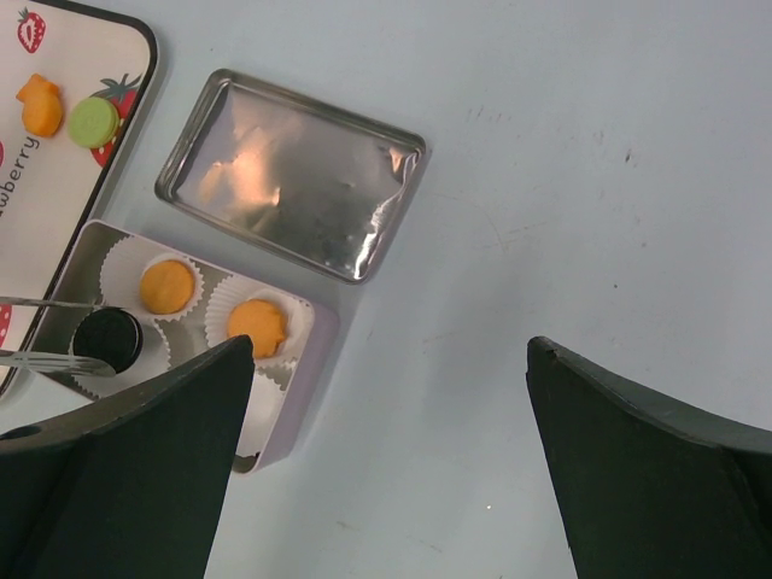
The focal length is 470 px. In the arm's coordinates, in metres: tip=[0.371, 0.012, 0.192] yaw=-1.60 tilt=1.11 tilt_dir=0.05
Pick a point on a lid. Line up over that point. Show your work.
Lid: pixel (309, 180)
Where the gripper would land: (433, 371)
Gap right in the image ≈ -0.090 m
Gap up in the image ≈ 0.142 m
Image right, in the arm's axes = (cos(yaw), sin(yaw)) = (cos(-1.60), sin(-1.60)) = (-0.029, -1.000)
Image up, in the arm's axes = (-sin(yaw), cos(yaw)) = (1.000, -0.029)
Move = gap right × image right + gap up × image up = -0.090 × (-0.029, -1.000) + 0.142 × (1.000, -0.029) = (0.145, 0.086) m
New position = tip + move = (0.371, 0.012) + (0.145, 0.086) = (0.516, 0.098) m
Length of the move = √(0.145² + 0.086²) = 0.169 m
Already lined up (within 0.02 m)? 0.169 ≥ 0.02, so no
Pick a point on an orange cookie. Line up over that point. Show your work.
Orange cookie: pixel (256, 319)
Where the gripper would land: (433, 371)
Gap right in the image ≈ -0.120 m
Gap up in the image ≈ 0.037 m
Image right, in the arm's axes = (cos(yaw), sin(yaw)) = (cos(-1.60), sin(-1.60)) = (-0.029, -1.000)
Image up, in the arm's axes = (-sin(yaw), cos(yaw)) = (1.000, -0.029)
Move = gap right × image right + gap up × image up = -0.120 × (-0.029, -1.000) + 0.037 × (1.000, -0.029) = (0.040, 0.119) m
New position = tip + move = (0.371, 0.012) + (0.040, 0.119) = (0.411, 0.131) m
Length of the move = √(0.040² + 0.119²) = 0.126 m
Already lined up (within 0.02 m)? 0.126 ≥ 0.02, so no
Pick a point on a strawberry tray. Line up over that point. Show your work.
Strawberry tray: pixel (92, 51)
Where the gripper would land: (433, 371)
Gap right in the image ≈ -0.295 m
Gap up in the image ≈ 0.281 m
Image right, in the arm's axes = (cos(yaw), sin(yaw)) = (cos(-1.60), sin(-1.60)) = (-0.029, -1.000)
Image up, in the arm's axes = (-sin(yaw), cos(yaw)) = (1.000, -0.029)
Move = gap right × image right + gap up × image up = -0.295 × (-0.029, -1.000) + 0.281 × (1.000, -0.029) = (0.290, 0.287) m
New position = tip + move = (0.371, 0.012) + (0.290, 0.287) = (0.661, 0.299) m
Length of the move = √(0.290² + 0.287²) = 0.408 m
Already lined up (within 0.02 m)? 0.408 ≥ 0.02, so no
